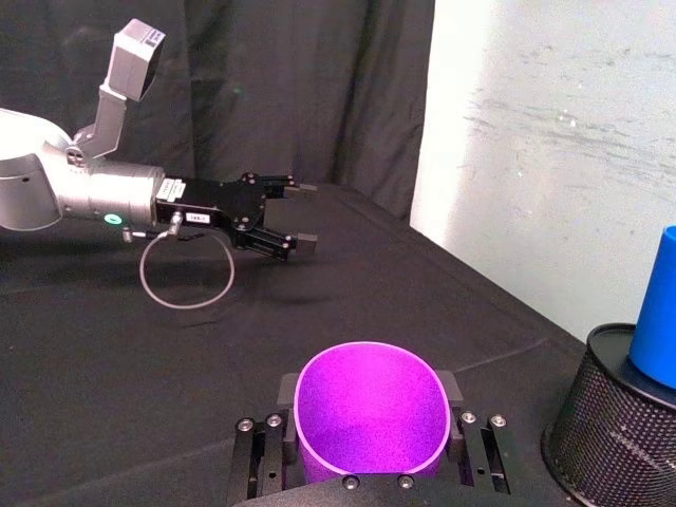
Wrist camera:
Estimate how far from the lens the purple cup located at <369, 406> is. Reply in plain English.
Close to 6.6 inches.
I need to know which is nearer the camera, the spot at <374, 277> or the spot at <158, 42>. Reply in plain English.
Pretty sure it's the spot at <158, 42>.
Could you estimate how far the spot at <640, 233> is from the camera? Reply in plain English.
About 24.6 inches.
Give me the range from the camera to the spot at <25, 110>. Reply in plain English.
The depth is 25.4 inches.
